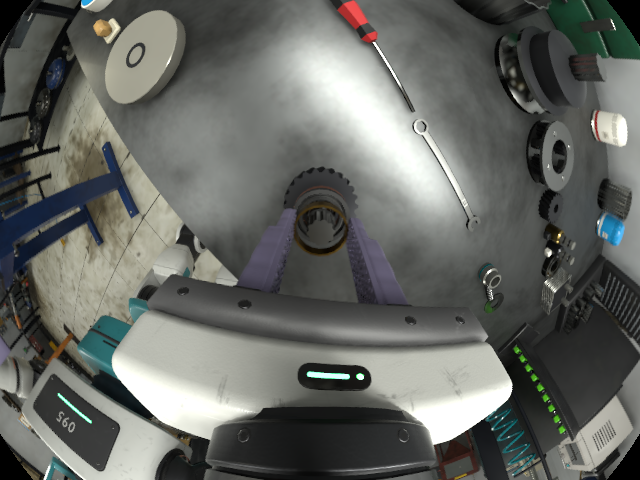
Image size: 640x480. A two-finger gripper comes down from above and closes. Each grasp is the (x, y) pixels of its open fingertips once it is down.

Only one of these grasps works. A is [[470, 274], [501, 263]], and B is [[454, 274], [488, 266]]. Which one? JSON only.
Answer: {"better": "A", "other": "finger_hits_object"}

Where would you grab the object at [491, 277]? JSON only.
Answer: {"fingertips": [[476, 283], [496, 260]]}

